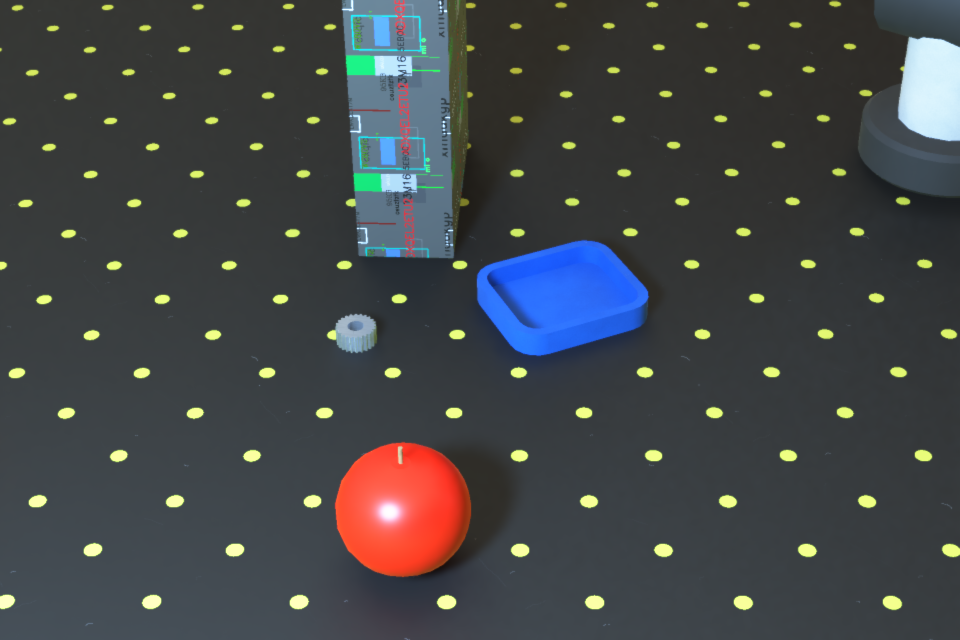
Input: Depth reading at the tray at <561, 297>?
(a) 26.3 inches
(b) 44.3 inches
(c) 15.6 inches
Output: (b)
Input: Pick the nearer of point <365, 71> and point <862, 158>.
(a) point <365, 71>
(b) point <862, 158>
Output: (a)
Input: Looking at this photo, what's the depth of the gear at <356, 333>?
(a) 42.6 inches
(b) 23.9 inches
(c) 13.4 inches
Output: (a)
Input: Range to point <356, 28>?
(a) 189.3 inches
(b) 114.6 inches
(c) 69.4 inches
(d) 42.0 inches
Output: (d)
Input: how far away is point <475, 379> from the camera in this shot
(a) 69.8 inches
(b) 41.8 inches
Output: (b)
